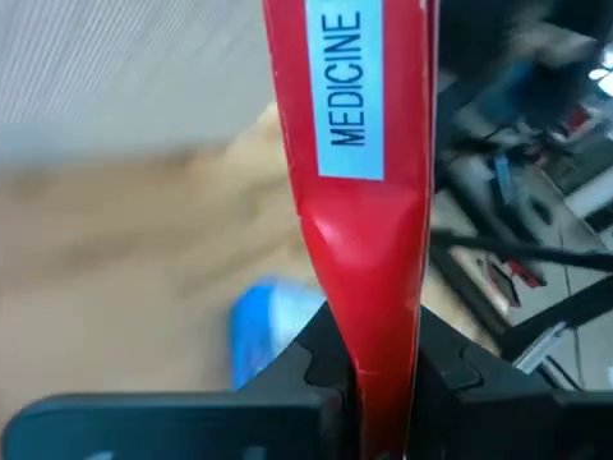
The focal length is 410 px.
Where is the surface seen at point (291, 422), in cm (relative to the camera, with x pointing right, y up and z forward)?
(-0.1, -1.6, 3.5)

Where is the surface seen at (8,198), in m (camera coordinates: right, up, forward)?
(-0.195, 0.020, 0.280)

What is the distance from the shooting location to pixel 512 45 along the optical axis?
20.2 centimetres

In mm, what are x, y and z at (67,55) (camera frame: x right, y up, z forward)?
(-140, 102, 251)

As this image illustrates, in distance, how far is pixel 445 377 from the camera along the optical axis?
60 mm

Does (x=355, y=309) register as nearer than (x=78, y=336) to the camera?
Yes

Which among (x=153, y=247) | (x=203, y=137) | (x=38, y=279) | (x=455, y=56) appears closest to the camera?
(x=455, y=56)

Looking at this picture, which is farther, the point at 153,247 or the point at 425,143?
the point at 153,247

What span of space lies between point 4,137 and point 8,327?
0.424ft

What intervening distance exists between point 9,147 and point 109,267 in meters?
0.106

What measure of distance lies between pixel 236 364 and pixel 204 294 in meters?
0.062

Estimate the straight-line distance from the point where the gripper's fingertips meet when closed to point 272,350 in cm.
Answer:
20.2

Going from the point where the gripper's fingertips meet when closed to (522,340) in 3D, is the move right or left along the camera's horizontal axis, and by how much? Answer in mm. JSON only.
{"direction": "right", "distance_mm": 329}

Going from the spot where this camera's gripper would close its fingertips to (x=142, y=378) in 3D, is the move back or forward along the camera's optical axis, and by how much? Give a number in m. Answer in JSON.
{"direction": "forward", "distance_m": 0.161}

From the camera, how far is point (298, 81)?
0.181ft

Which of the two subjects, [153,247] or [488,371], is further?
[153,247]

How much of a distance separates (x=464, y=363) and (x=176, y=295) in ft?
0.942

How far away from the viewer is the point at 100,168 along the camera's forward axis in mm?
342

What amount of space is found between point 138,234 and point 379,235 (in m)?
0.305

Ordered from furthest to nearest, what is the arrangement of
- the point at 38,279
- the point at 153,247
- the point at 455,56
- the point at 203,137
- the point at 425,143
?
1. the point at 203,137
2. the point at 153,247
3. the point at 38,279
4. the point at 455,56
5. the point at 425,143

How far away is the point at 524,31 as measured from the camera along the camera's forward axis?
0.650 ft

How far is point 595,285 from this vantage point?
57.1cm

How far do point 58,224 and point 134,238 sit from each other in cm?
5.2

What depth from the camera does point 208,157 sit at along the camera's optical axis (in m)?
0.442

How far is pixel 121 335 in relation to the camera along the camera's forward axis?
277 millimetres

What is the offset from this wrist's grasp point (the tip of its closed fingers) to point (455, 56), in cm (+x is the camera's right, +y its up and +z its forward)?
(6.1, 11.0, 10.2)

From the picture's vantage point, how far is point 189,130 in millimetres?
428
